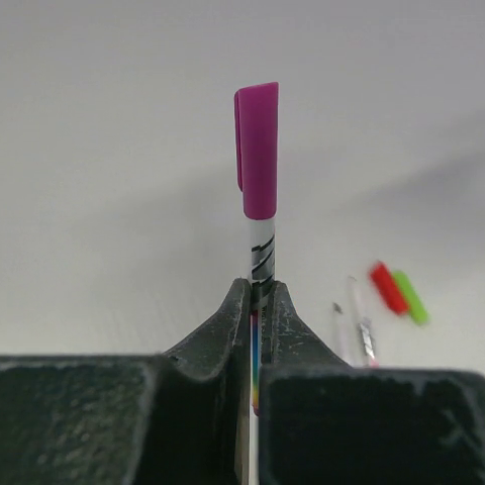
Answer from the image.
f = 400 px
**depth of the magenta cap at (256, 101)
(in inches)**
~4.4 inches

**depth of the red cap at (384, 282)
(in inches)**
~11.7 inches

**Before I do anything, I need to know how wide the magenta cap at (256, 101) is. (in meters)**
~0.012 meters

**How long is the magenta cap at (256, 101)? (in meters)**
~0.041 meters

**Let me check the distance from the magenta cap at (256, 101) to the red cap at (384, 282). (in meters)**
~0.215 meters

